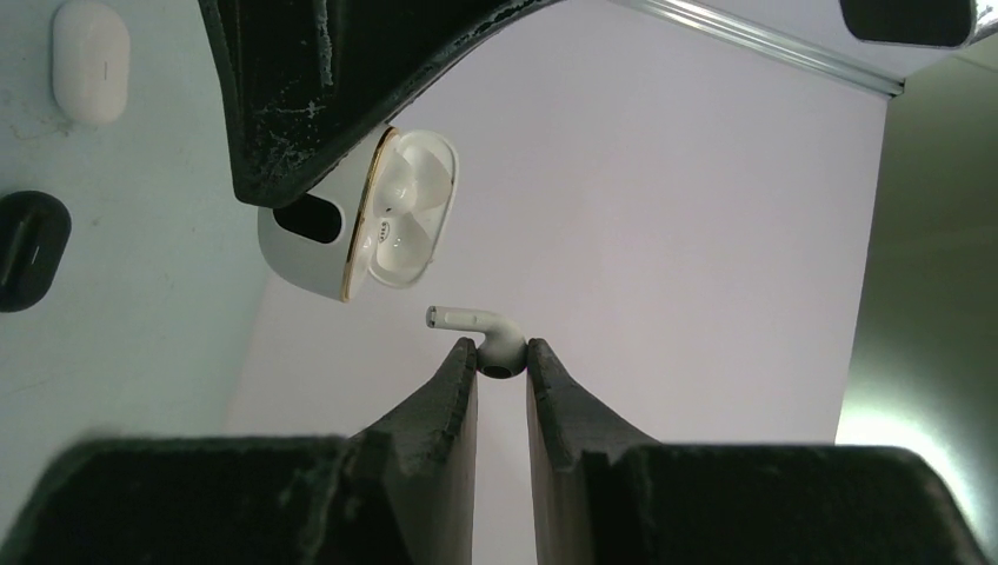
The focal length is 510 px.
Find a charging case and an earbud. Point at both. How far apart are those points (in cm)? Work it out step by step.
Charging case: at (338, 241), depth: about 13.4 cm
Earbud: at (504, 346), depth: about 14.0 cm
Gap across the image: about 5.2 cm
Depth gap = 14.0 - 13.4 = 0.6 cm
Straight-line distance = sqrt(gap across the image^2 + depth gap^2) = sqrt(5.2^2 + 0.6^2) = 5.2 cm
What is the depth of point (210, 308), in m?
0.56
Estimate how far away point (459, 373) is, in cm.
10.9
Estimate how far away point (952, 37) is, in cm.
10.1
